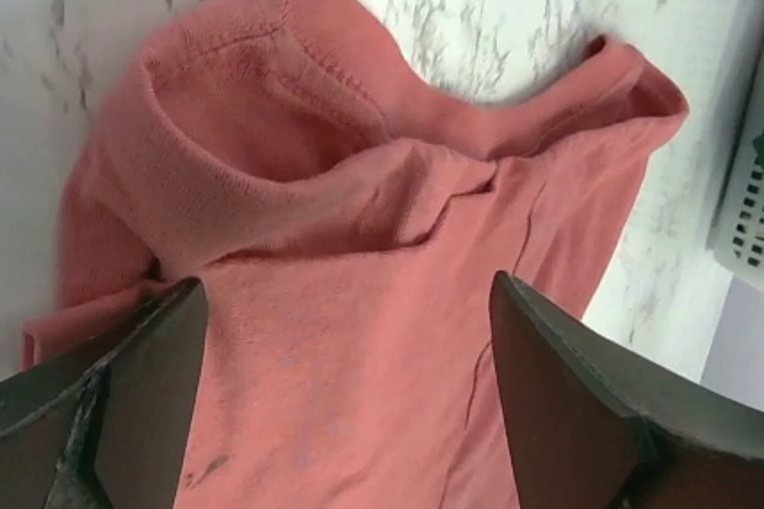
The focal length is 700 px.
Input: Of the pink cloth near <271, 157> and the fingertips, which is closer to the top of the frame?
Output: The pink cloth near <271, 157>.
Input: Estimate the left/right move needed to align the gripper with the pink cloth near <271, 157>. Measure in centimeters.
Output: Left 1.5 centimeters.
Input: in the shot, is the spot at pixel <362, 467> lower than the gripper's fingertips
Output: Yes.
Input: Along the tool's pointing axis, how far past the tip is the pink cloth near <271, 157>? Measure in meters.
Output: 0.023 meters.
